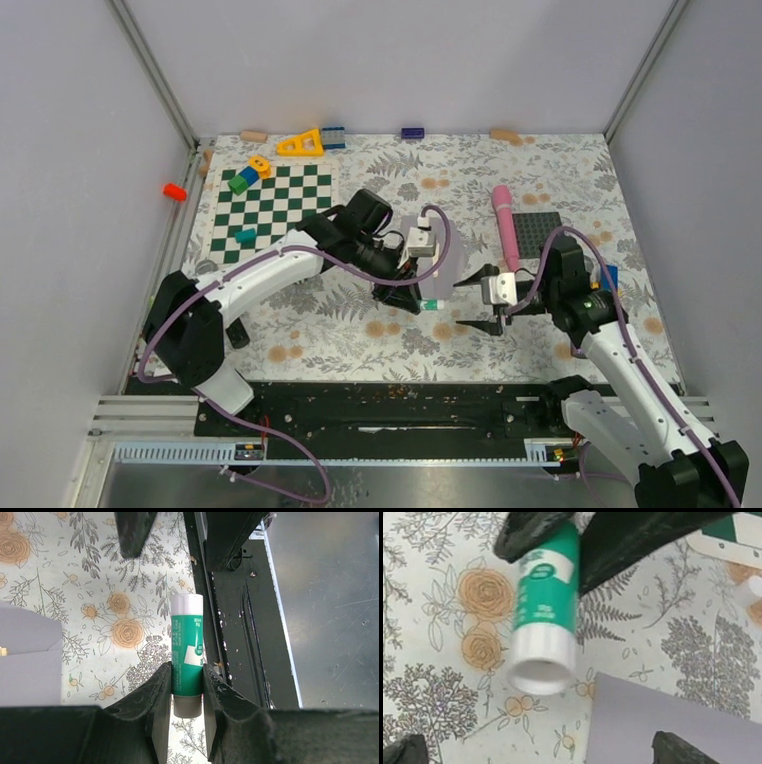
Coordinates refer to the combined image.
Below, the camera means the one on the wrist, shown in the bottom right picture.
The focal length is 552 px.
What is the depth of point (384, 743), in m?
0.314
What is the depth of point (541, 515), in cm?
16.5
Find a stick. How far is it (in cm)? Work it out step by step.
Position in the image: (546, 615)
Opposite edges: (515, 604), (578, 609)
Size in the image = sqrt((578 - 515)^2 + (609 - 604)^2) = 63 px
Actual size: about 1.9 cm
Depth = focal length * actual size / size in the image = 552 * 1.9 / 63 = 16.6 cm
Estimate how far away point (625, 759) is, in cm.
36.5
